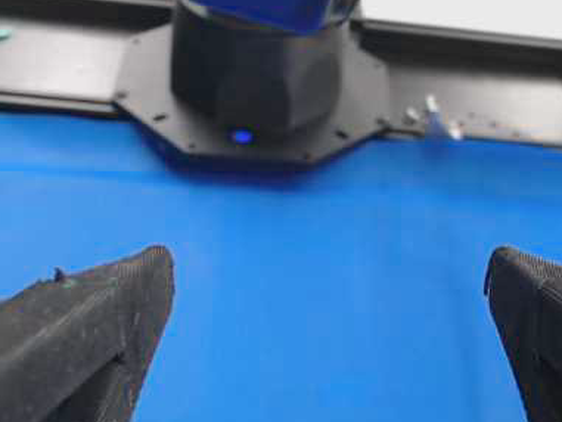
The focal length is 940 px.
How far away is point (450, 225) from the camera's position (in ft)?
2.08

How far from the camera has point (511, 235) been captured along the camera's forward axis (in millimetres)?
631

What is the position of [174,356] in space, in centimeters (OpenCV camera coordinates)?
(-5.9, 8.1, 52.4)

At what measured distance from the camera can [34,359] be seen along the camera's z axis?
108 mm

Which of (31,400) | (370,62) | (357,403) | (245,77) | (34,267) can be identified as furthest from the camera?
(370,62)

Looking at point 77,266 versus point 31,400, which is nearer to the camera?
point 31,400

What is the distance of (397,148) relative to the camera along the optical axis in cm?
67.9

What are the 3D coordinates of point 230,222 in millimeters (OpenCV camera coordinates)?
(-33, 7, 613)

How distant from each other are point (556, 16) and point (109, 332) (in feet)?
2.65

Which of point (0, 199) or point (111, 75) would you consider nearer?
point (0, 199)

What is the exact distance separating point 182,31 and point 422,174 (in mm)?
195

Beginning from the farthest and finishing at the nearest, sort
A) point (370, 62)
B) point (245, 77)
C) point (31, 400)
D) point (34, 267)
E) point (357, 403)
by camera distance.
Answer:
1. point (370, 62)
2. point (245, 77)
3. point (34, 267)
4. point (357, 403)
5. point (31, 400)

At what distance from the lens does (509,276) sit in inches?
5.94

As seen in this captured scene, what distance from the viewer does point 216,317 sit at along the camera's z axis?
1.800 feet

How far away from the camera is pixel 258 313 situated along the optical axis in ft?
1.82

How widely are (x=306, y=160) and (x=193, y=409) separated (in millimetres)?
209

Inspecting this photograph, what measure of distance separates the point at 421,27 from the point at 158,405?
45.7 cm

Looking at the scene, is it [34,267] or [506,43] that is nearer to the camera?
[34,267]

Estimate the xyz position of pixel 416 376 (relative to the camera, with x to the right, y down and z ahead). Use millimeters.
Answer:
(77, 94, 529)

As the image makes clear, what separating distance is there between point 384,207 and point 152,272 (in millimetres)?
494

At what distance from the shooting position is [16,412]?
4.09 inches

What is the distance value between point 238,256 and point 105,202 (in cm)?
9.7

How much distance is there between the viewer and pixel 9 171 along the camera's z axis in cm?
63.0
